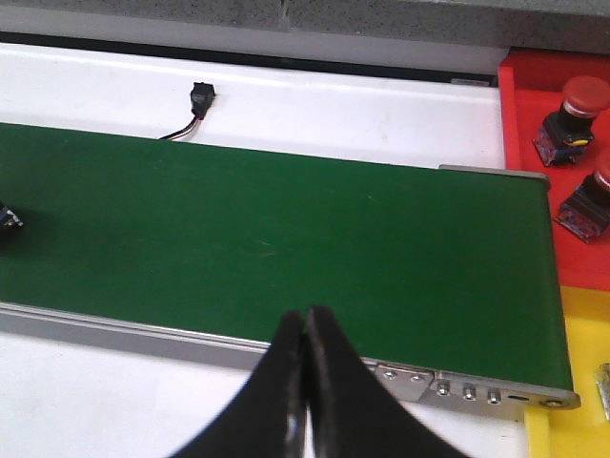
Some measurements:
Which way must the camera pan, right or left, for the red tray at column 535, row 76 to leave the frame without ever passing the middle? left
A vertical line starts at the photo's centre and slides sideways. To reach a side edge without ever crossing the red button at column 585, row 93, which way should it slide, right or left? left
